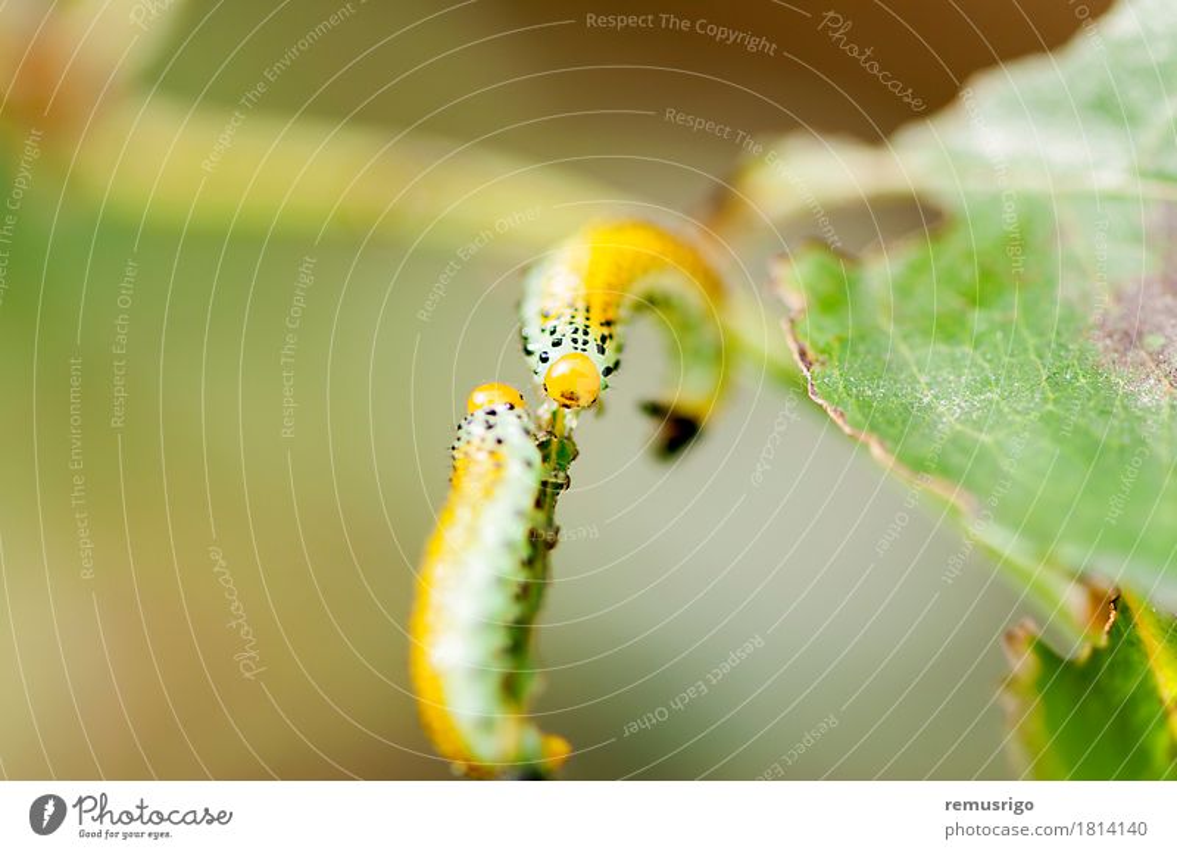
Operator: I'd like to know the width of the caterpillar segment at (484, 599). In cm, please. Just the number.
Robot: 0.5
